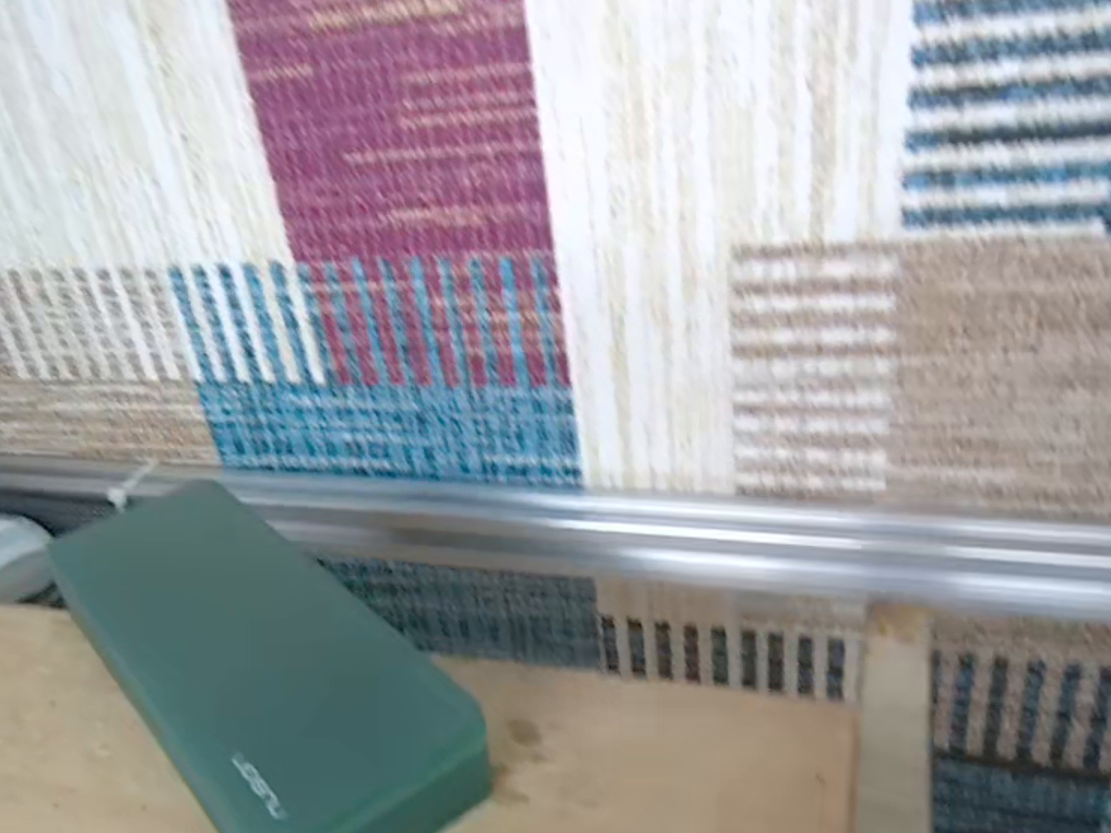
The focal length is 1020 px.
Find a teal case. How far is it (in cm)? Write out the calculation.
Position in the image: (319, 736)
Opposite edges: (161, 743), (364, 607)
Size in pixels = √((364 − 161)² + (743 − 607)²) = 244 px
True size ≈ 7.0 cm
Depth = focal length × true size ÷ size in pixels = 1020 × 7.0 ÷ 244 = 29.3 cm
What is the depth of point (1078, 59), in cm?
34.9
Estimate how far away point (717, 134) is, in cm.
39.9
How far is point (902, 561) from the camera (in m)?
0.445
